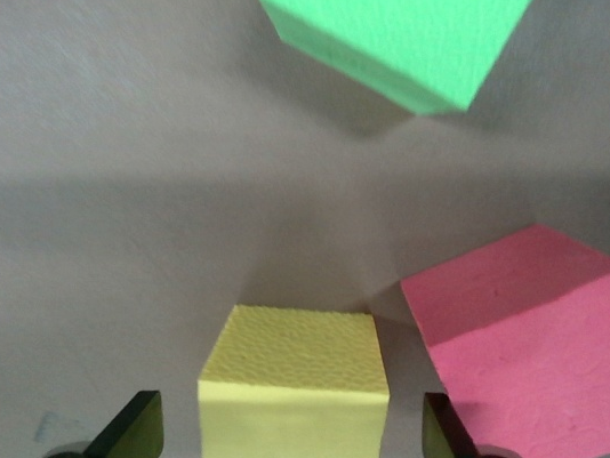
<question>Is the surface at (152, 386) or the surface at (336, 336) the nearer one?
A: the surface at (336, 336)
B: the surface at (152, 386)</question>
<answer>A</answer>
<question>please estimate depth for the surface at (46, 322)
A: 62 cm
B: 20 cm
C: 43 cm
D: 29 cm</question>
<answer>B</answer>
<question>How much distance separates the camera from the surface at (577, 51)?
A: 29 cm
B: 16 cm
C: 5 cm
D: 9 cm</question>
<answer>B</answer>
<question>camera to the surface at (379, 307) distance pls
A: 12 cm
B: 19 cm
C: 7 cm</question>
<answer>B</answer>
<question>Does the surface at (595, 42) lie beyond 31 cm of the camera?
A: No
B: Yes</question>
<answer>A</answer>
<question>Could you tell me how far apart the surface at (577, 51) and the surface at (379, 307) really are?
A: 12 cm
B: 20 cm</question>
<answer>A</answer>
<question>Depth of the surface at (481, 292) from the viewer?
A: 21 cm
B: 14 cm</question>
<answer>B</answer>
<question>Please compute the straight-line distance between the surface at (152, 386) and the surface at (336, 336).
A: 58 cm
B: 17 cm
C: 32 cm
D: 9 cm</question>
<answer>D</answer>
